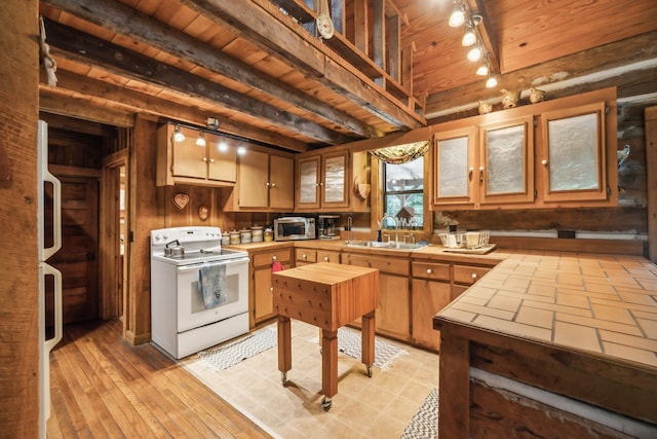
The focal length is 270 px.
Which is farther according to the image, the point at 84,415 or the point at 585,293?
the point at 84,415

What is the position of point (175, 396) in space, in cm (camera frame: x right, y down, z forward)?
(-117, 134, 205)

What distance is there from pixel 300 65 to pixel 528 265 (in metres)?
2.02

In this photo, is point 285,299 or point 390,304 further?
point 390,304

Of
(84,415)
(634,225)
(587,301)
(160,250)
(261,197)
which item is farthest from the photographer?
(261,197)

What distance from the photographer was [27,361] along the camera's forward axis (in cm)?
79

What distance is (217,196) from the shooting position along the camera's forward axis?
3615 millimetres

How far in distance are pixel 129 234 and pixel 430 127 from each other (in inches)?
138

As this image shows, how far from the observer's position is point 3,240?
0.76 metres

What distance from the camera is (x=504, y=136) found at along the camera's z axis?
2477 millimetres

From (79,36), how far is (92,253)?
9.47 ft

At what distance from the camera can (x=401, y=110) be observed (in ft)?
9.37

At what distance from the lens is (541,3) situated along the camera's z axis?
2.22 metres

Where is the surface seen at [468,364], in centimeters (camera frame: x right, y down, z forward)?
(44, 45, 84)

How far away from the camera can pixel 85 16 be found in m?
1.31

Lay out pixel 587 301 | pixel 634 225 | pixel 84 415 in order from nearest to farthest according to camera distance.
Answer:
1. pixel 587 301
2. pixel 84 415
3. pixel 634 225

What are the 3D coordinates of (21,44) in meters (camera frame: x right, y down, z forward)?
(-0.90, -0.51, 0.79)

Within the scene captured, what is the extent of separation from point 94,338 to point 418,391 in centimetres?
341

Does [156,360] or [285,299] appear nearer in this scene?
[285,299]

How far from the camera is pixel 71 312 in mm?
3355

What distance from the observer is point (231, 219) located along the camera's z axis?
375cm

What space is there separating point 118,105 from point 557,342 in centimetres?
343

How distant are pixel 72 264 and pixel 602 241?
18.6 feet
